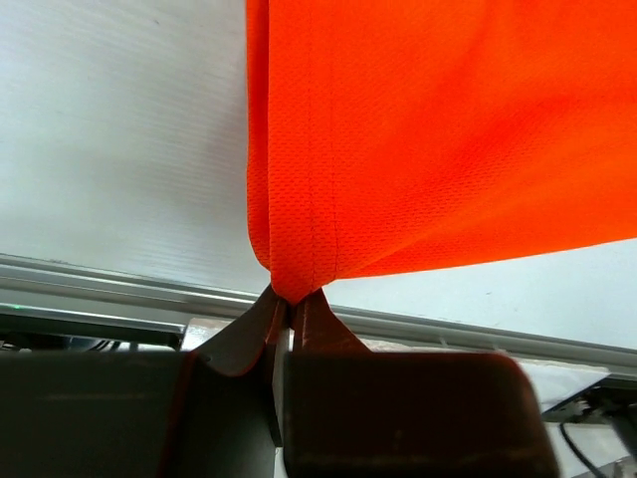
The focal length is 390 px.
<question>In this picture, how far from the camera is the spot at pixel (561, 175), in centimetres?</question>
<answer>17.8 centimetres</answer>
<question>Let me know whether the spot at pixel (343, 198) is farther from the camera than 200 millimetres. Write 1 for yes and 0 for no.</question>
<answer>0</answer>
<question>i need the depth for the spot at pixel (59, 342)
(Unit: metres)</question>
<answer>0.238 metres</answer>
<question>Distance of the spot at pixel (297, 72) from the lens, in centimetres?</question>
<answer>13.5 centimetres</answer>
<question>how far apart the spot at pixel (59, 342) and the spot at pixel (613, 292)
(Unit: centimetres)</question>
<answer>38.8 centimetres</answer>
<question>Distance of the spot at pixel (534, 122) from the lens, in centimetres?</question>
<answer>16.0 centimetres</answer>
